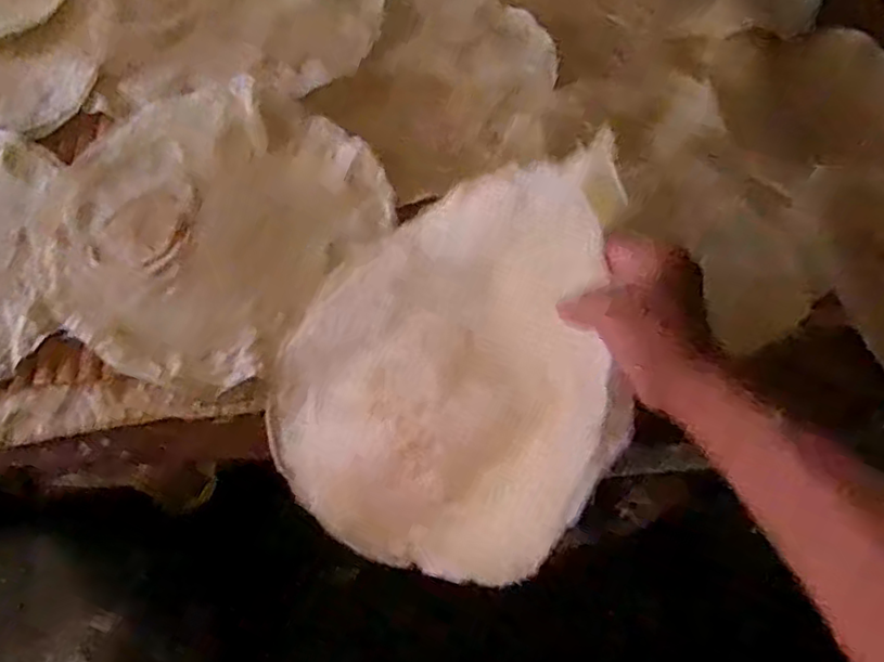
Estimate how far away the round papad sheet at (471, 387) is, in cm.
55.4
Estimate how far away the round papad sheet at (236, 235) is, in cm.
70.8
